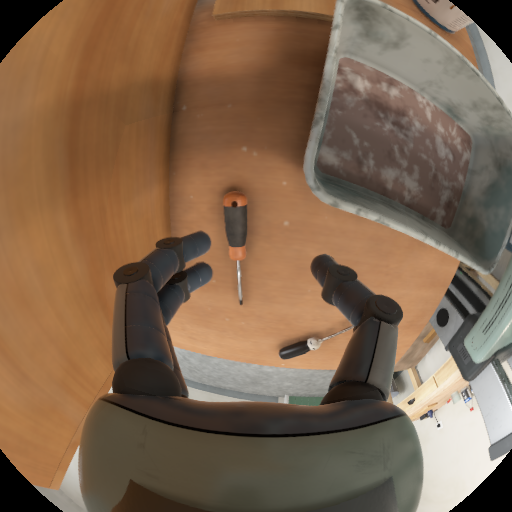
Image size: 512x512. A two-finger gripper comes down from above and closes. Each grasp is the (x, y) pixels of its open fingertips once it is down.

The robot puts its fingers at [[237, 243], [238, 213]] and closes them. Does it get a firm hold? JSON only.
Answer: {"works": false, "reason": "too_narrow"}

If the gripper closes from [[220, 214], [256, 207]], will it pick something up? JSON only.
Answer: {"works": true}

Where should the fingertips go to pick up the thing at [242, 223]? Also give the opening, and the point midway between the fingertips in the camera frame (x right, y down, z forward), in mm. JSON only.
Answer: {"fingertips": [[221, 224], [255, 226]], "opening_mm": 51, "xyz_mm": [-26, -45, 278]}

